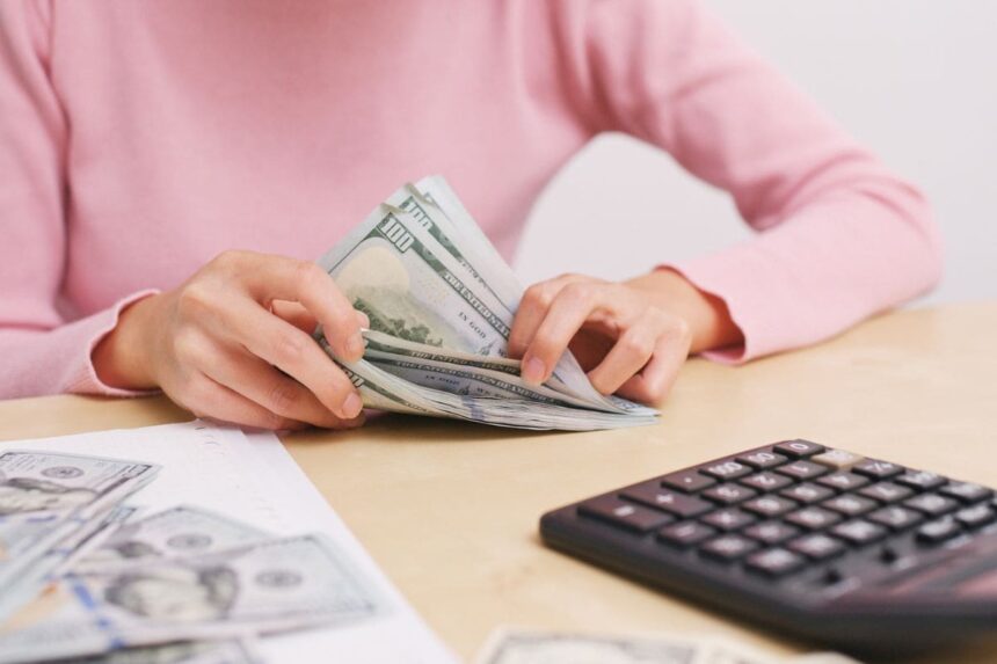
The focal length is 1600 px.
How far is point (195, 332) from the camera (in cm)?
64.5
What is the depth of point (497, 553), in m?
0.53
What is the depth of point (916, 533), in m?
0.50
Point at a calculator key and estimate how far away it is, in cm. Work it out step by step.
Location: (624, 515)
Edges: (579, 505), (669, 522)
Span in pixels = √((669 - 579)² + (522 - 505)²) = 92 px
Real span ≈ 3.0 cm
Depth = focal length · real span / span in pixels = 1600 · 3.0 / 92 = 52.2 cm
